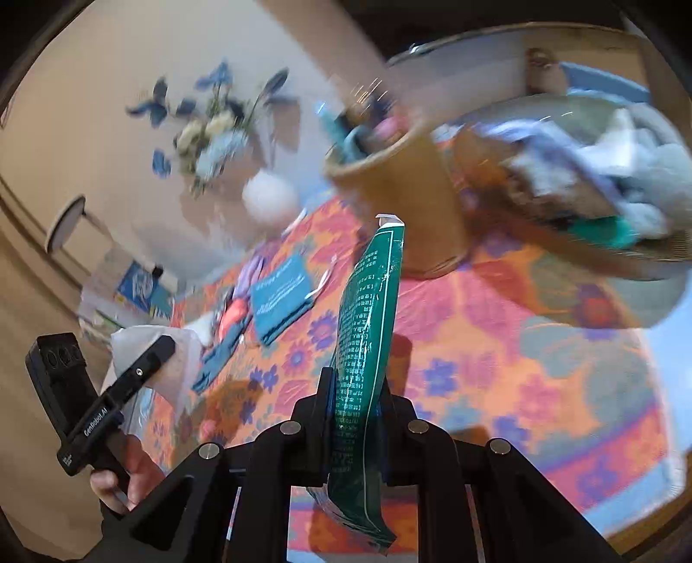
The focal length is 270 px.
Question: Checking: how far is the green printed packet at x=367, y=346 from my camera right now?
Answer: roughly 8.9 centimetres

Question: Checking: how far is the flowered tablecloth at x=519, y=368 from my camera right now?
Answer: roughly 14.2 centimetres

Question: Checking: how far is the tan paper tub at x=402, y=186 from my camera right now?
Answer: roughly 15.8 centimetres

